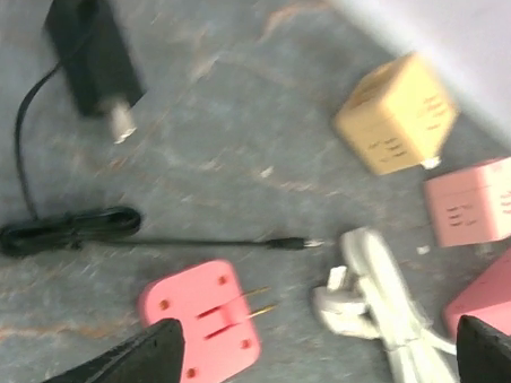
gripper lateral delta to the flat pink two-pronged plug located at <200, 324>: left 6.5 centimetres
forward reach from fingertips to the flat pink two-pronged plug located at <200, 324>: 6.5 centimetres
